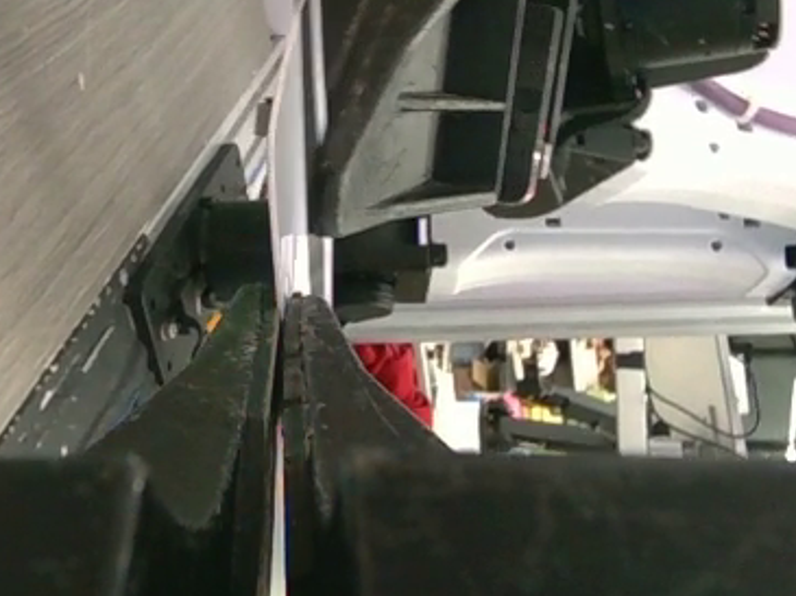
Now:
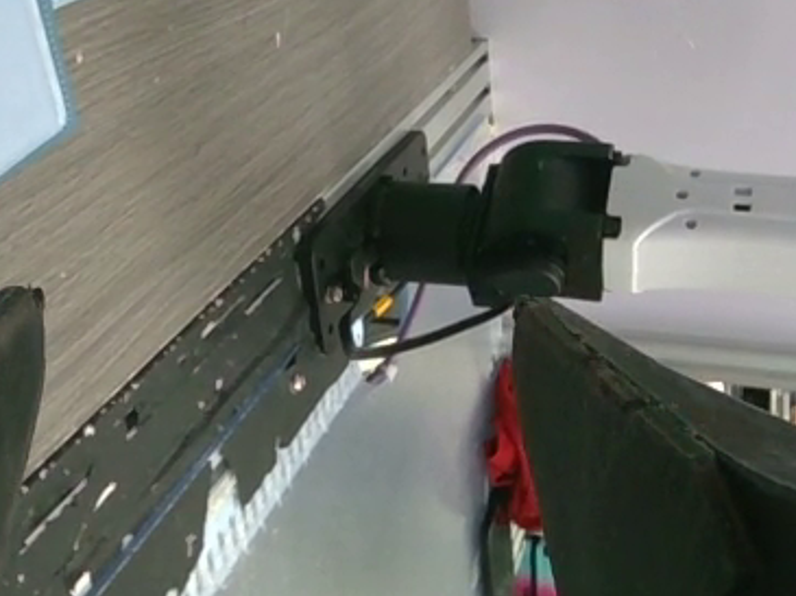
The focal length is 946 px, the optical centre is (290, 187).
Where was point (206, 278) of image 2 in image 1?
[37, 347]
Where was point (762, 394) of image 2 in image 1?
[564, 344]
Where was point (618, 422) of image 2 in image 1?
on the gripper
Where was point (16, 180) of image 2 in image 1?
out of view
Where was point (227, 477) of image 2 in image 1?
hidden
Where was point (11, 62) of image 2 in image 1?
out of view
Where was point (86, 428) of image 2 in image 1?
out of view
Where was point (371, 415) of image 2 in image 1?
hidden
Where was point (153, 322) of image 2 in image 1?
out of view
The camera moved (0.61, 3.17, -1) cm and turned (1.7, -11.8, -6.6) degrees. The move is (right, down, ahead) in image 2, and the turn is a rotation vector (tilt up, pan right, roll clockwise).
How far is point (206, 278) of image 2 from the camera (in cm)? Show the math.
In image 1: (37, 347)
Lens distortion: small
Without the rotation = (37, 347) rotated by (-1.7, 11.8, 6.6) degrees = (219, 352)
Disparity in y = 352 - 278 = 74 px
Pixels from centre = 352 - 187 = 165 px
Depth = (focal length * move down - pixels from centre * move ahead) / disparity = (946 * 3.17 - 165 * (-1)) / 74 = (2998.82 - (-165)) / 74 = 3163.82 / 74 = 42.8 cm
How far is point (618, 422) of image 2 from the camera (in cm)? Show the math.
In image 1: it moves with the camera, so can't triangulate
Estimated depth ≈ 9.9 cm
